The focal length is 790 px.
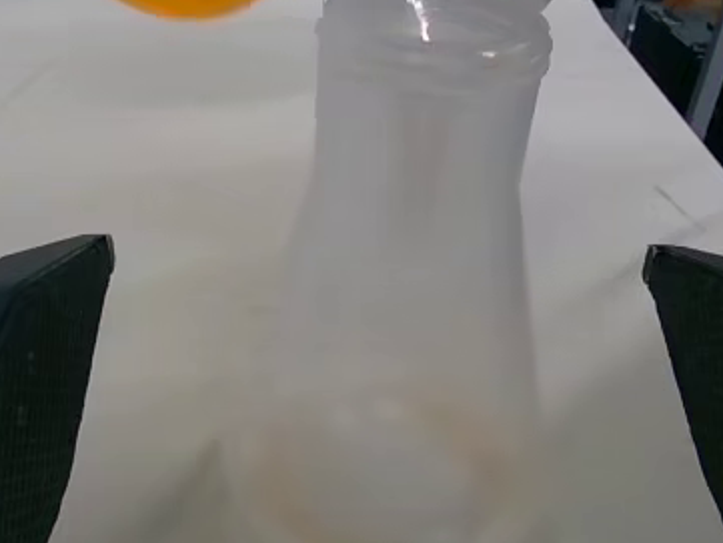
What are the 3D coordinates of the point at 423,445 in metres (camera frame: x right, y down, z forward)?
(0.017, 0.048, 0.223)

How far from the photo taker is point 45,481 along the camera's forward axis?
0.249 ft

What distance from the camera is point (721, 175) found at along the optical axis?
41.2cm

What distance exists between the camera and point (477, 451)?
22.3 centimetres

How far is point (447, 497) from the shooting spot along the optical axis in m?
0.209

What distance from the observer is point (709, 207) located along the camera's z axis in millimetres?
379

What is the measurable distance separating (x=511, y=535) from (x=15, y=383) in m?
0.158

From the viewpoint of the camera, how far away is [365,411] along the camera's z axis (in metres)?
0.232

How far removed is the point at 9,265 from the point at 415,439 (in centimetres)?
15.8

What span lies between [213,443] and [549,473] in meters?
0.092

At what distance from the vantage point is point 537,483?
215 mm

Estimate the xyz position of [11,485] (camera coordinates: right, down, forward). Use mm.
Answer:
(-30, 19, 68)

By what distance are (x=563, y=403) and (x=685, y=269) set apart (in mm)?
153

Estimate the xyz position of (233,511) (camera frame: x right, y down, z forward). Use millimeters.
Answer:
(-32, 60, 199)

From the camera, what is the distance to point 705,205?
14.97 inches

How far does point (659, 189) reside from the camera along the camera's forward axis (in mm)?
388
